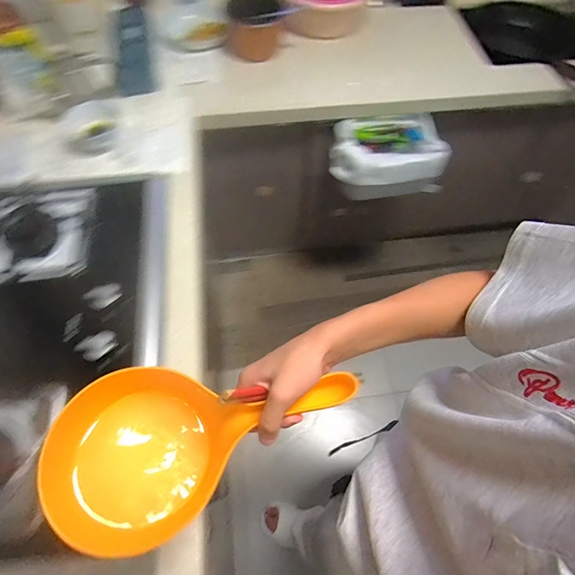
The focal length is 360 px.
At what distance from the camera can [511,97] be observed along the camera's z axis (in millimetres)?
1074

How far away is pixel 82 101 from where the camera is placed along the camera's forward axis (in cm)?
86.6

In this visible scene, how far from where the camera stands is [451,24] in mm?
1038

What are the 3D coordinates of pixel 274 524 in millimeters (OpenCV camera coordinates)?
(-42, 785, 1195)

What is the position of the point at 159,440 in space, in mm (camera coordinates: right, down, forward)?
(-141, 169, 399)

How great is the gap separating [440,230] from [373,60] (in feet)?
2.595

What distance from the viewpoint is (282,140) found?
50.56 inches

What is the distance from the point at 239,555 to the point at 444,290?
1.178 metres

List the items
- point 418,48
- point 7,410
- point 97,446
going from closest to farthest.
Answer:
point 97,446 < point 7,410 < point 418,48

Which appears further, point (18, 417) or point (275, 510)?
point (275, 510)

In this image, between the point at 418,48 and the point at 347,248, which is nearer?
the point at 418,48

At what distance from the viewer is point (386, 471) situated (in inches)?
16.70

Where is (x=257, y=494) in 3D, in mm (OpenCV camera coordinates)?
(-101, 707, 1232)

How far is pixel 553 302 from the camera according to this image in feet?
0.948

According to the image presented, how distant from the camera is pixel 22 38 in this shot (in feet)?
2.915

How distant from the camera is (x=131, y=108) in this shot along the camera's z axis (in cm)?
87.5

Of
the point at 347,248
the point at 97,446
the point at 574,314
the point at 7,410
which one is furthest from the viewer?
the point at 347,248

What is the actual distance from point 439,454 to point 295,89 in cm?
117.5

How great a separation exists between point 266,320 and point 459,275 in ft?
4.026

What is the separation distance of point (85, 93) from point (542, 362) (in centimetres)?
103.9

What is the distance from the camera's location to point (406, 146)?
3.323 feet

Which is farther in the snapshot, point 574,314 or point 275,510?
point 275,510

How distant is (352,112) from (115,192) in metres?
0.705
